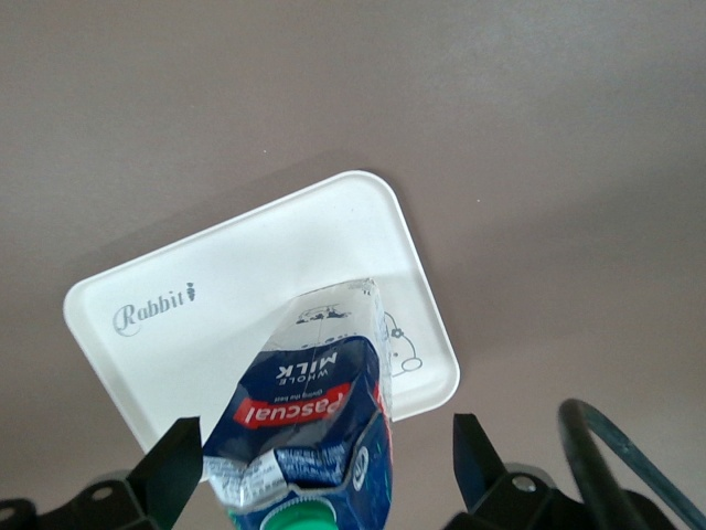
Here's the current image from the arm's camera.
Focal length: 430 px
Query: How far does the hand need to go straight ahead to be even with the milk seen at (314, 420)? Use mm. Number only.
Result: 19
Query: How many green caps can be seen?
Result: Just one
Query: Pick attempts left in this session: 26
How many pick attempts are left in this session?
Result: There are 26 pick attempts left.
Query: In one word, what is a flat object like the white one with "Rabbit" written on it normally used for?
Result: Serving
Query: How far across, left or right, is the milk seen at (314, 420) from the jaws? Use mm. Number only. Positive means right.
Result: -7
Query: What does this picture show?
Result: A blue and white Pascual milk container with a green cap is in front of a white tray marked "Rabbit" on a plain brownish-grey surface, with black gripper parts at the bottom edge.
